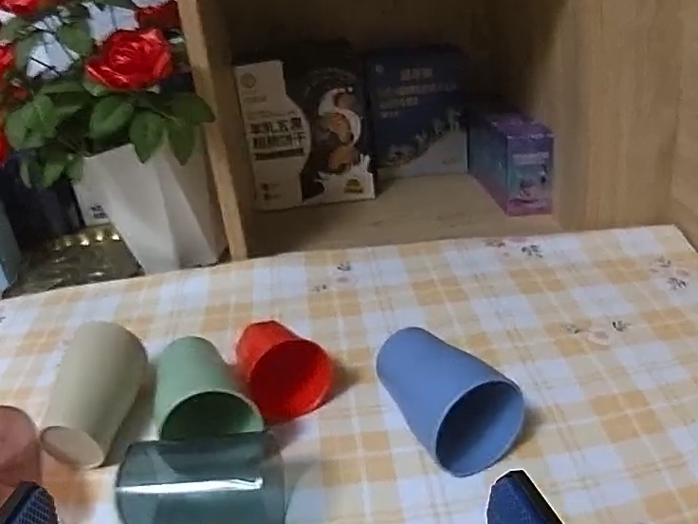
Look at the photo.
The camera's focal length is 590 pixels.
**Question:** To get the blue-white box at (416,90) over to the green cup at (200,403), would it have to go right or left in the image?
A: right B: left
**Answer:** B: left

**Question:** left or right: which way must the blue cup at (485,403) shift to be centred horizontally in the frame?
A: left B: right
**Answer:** A: left

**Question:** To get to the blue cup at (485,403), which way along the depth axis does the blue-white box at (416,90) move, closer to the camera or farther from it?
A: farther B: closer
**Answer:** B: closer

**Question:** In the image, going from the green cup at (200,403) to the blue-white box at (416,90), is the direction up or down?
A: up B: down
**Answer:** A: up

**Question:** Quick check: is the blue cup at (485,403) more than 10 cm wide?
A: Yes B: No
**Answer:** B: No

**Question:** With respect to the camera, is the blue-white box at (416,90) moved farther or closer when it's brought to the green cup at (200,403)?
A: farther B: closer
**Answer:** B: closer

